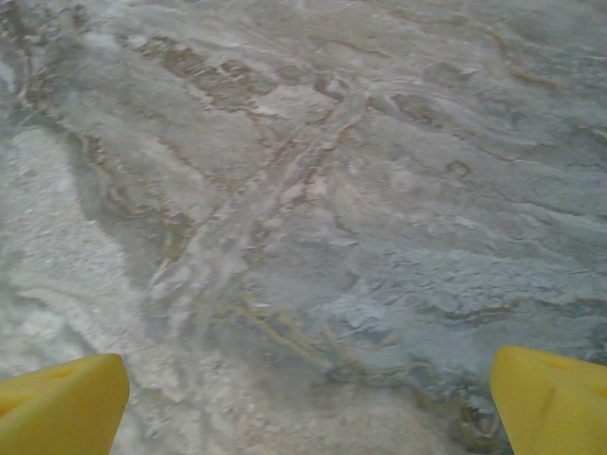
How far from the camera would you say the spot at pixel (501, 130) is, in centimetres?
23.6
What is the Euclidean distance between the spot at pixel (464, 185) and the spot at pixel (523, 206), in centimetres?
3.5
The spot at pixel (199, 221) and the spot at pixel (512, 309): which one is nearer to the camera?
spot at pixel (512, 309)
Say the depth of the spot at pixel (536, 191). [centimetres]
21.7
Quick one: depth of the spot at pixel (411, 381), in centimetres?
18.1
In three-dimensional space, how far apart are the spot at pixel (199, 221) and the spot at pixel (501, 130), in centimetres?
20.0
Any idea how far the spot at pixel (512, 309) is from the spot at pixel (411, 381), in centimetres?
6.6
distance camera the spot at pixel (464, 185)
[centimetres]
22.3
